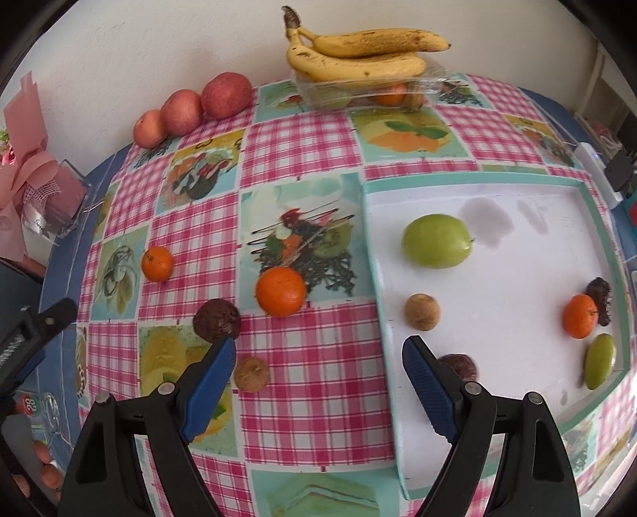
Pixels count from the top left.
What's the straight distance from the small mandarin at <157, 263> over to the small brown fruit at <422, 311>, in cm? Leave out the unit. 22.3
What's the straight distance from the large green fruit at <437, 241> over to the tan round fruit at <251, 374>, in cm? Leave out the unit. 15.1
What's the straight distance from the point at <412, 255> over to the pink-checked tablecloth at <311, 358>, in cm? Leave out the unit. 10.2
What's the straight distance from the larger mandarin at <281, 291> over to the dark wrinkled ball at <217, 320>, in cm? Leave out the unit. 5.1
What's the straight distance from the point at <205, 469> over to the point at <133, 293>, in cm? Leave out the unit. 19.7
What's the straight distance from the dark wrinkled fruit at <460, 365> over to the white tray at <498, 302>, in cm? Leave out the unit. 7.2
